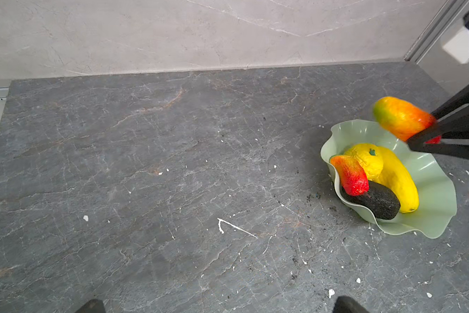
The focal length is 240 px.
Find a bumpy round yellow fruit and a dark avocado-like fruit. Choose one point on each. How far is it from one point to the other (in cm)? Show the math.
Bumpy round yellow fruit: pixel (364, 152), depth ≈ 42.1 cm
Dark avocado-like fruit: pixel (378, 199), depth ≈ 38.4 cm
Gap across the image ≈ 7.5 cm
Depth gap = 42.1 - 38.4 = 3.7 cm
Distance = √(gap across the image² + depth gap²) = √(7.5² + 3.7²) = 8.4 cm
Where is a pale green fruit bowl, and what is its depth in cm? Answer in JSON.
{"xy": [428, 221], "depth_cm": 37.6}
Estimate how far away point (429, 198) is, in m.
0.408
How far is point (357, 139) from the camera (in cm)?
47.8
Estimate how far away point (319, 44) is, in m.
0.633
